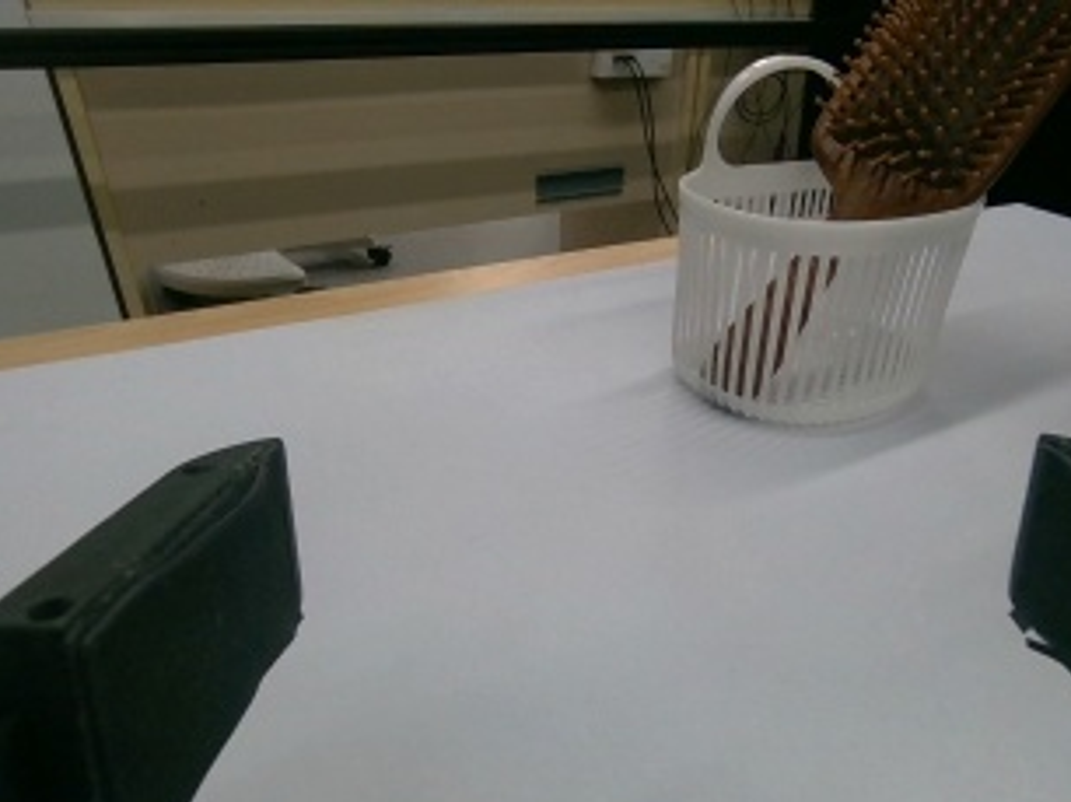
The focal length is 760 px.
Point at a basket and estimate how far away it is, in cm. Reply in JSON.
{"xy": [810, 299], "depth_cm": 30.1}
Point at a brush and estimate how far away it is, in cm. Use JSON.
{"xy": [946, 96], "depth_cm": 31.1}
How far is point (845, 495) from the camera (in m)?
0.294
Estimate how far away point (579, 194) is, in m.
1.640
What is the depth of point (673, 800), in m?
0.185
